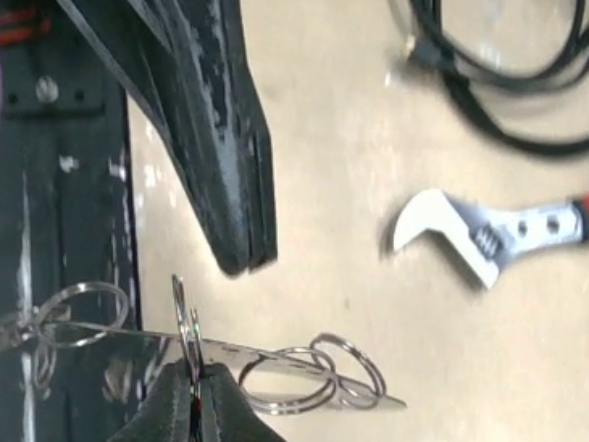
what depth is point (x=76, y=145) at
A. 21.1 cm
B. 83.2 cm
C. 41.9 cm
C
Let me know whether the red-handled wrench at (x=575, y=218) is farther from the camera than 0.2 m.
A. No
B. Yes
B
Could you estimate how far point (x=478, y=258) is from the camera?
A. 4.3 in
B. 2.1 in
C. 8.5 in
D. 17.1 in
D
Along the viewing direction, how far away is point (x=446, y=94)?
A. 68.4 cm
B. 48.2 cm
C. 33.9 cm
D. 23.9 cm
B
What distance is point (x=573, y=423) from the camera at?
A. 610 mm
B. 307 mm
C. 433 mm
C
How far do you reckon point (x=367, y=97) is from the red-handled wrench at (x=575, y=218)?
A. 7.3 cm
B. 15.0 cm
B
